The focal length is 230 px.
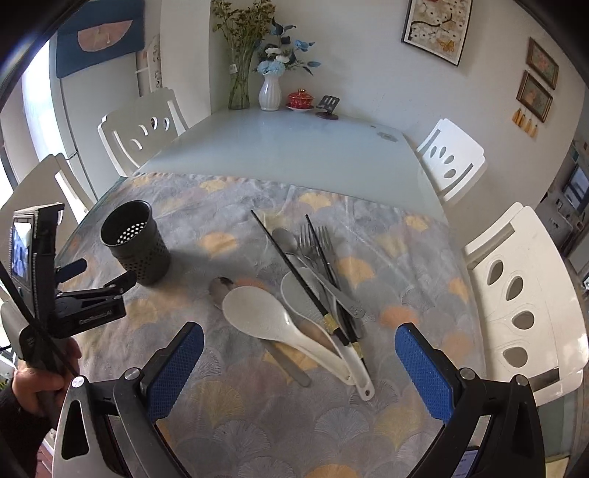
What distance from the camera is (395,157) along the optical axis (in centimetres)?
59.3

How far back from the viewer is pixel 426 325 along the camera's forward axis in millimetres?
257

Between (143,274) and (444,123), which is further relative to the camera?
(444,123)

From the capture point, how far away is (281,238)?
32.2cm

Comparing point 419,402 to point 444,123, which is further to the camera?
point 444,123

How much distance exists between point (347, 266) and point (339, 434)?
214 mm

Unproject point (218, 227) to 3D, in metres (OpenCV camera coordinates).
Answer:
(-0.120, -0.051, 0.330)

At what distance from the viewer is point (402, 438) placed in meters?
0.169

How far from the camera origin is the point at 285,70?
2.211 feet

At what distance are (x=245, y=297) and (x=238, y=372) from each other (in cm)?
8.7

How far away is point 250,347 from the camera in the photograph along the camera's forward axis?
22.8 cm

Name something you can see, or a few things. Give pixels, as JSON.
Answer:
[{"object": "dark sleeve", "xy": [15, 430]}]

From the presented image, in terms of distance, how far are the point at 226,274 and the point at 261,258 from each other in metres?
0.052

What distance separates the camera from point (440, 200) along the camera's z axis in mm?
546

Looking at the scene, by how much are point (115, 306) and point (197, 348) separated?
0.121m

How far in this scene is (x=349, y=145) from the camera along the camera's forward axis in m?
0.591

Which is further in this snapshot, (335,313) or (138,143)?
(138,143)

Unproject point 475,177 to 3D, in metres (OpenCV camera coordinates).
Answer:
(0.484, -0.225, 0.440)
